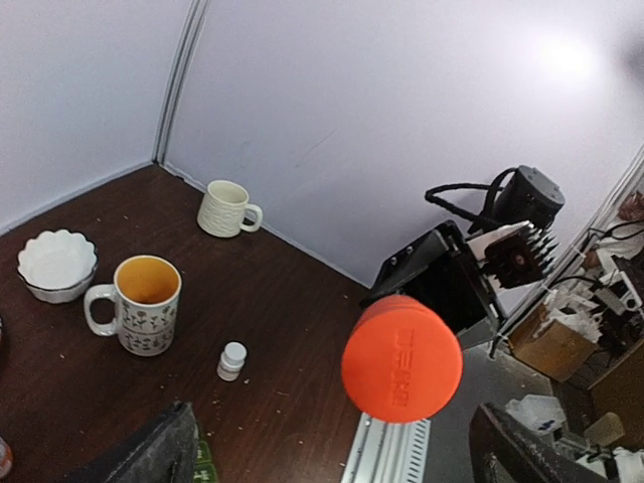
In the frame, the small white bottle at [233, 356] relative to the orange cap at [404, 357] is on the left.
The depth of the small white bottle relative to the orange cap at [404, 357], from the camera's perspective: farther.
